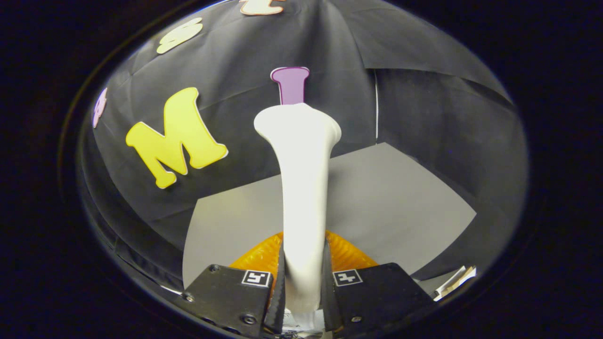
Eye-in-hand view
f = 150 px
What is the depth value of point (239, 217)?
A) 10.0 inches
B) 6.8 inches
A)
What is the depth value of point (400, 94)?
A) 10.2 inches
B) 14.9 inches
B)
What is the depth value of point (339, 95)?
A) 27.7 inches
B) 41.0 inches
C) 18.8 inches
C)
